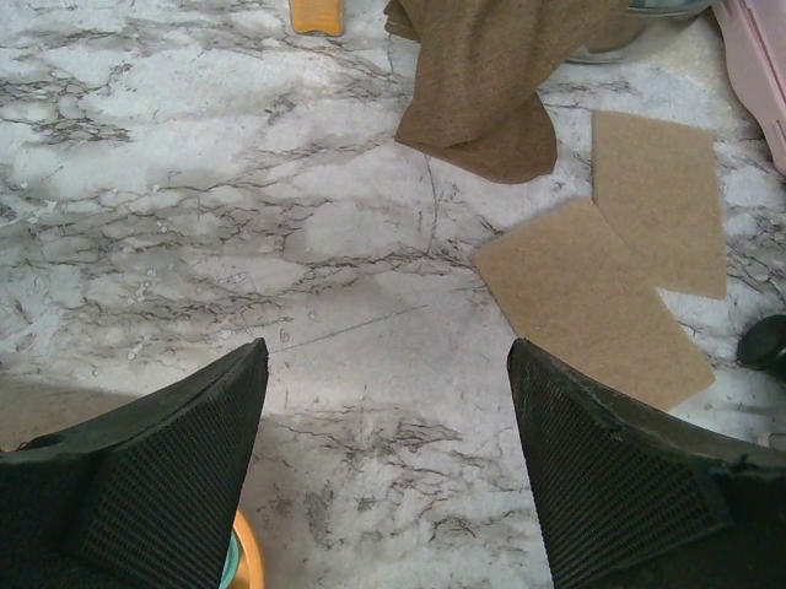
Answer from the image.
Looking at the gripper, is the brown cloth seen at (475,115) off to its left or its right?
Right, I think.
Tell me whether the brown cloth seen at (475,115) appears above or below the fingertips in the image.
The brown cloth seen at (475,115) appears above the fingertips in the image.
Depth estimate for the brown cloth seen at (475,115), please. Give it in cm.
Looks like 29.1 cm.
